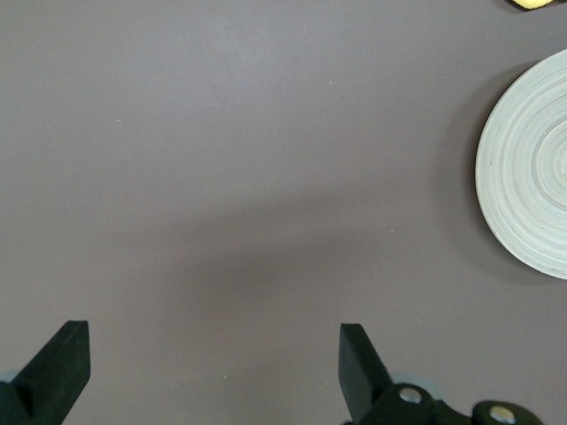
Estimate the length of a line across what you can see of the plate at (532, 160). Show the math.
Physical size ≈ 25.7 cm
Opposite edges: (532, 67), (532, 266)
Size in pixels = 266 - 67 = 199 px
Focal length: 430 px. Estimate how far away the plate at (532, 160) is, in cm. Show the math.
Depth = focal length * physical size / size in pixels = 430 * 25.7 / 199 = 55.5 cm
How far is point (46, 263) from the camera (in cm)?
58.6
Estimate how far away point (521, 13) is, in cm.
52.4
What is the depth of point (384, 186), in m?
0.559
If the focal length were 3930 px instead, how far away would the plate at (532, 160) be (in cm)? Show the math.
Depth = focal length * physical size / size in pixels = 3930 * 25.7 / 199 = 507.5 cm
